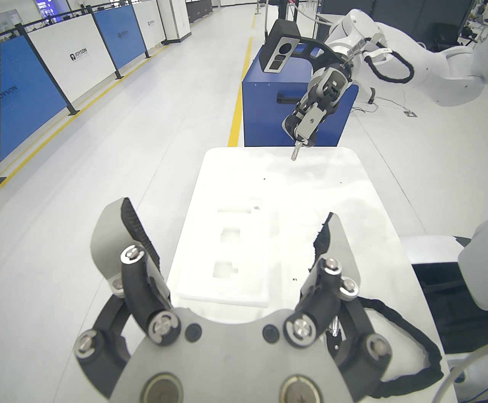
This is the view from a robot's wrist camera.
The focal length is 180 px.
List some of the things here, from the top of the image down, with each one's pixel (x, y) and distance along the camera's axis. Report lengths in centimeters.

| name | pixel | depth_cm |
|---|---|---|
| white barrier panel | [148, 19] | 403.4 |
| blue barrier panel | [119, 27] | 325.9 |
| white barrier panel | [74, 50] | 252.0 |
| blue metal cabinet | [268, 98] | 68.2 |

